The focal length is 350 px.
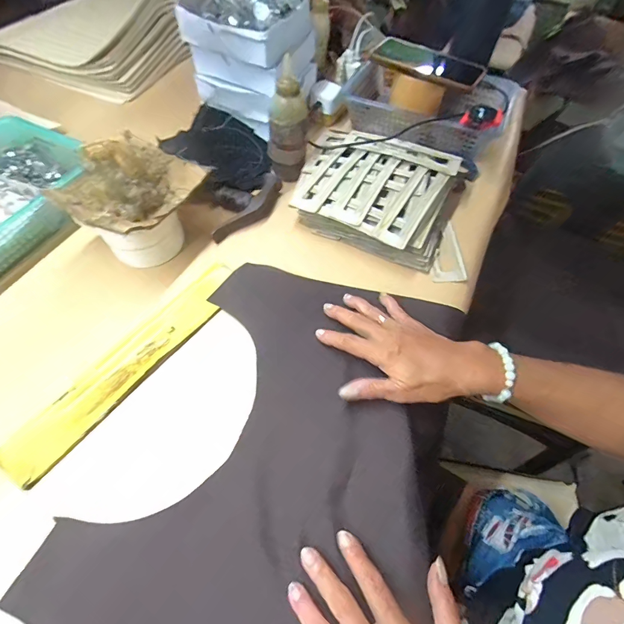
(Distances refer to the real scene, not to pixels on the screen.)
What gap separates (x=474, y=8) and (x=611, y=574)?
2.668ft

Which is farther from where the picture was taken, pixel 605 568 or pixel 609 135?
pixel 609 135

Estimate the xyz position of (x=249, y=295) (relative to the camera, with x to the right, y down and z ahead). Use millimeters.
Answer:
(-71, -19, 397)

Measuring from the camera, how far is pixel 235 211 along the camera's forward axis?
0.473m

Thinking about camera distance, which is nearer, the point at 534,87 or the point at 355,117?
the point at 355,117

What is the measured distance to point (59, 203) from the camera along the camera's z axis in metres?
0.356

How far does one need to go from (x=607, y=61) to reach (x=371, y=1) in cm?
75.0

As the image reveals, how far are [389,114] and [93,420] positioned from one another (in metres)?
0.548

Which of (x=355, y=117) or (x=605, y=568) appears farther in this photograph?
(x=355, y=117)

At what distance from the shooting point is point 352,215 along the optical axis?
41.8cm

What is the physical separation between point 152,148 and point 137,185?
9.2cm

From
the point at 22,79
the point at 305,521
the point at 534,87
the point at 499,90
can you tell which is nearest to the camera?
the point at 305,521

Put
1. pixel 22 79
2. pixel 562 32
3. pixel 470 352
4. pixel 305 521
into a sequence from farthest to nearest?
pixel 562 32 > pixel 22 79 > pixel 470 352 > pixel 305 521

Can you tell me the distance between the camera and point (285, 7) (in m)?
0.446

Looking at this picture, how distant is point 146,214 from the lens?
373 millimetres

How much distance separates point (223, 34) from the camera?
1.401 feet

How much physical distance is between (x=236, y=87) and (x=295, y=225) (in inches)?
8.68

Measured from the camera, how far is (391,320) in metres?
0.364

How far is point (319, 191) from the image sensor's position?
0.442m

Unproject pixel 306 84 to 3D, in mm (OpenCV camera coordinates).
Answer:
(-9, -341, 526)

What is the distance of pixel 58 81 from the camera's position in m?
0.606

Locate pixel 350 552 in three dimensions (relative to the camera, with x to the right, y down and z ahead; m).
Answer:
(0.030, 0.183, 0.267)

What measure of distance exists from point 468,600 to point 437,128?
57.6cm
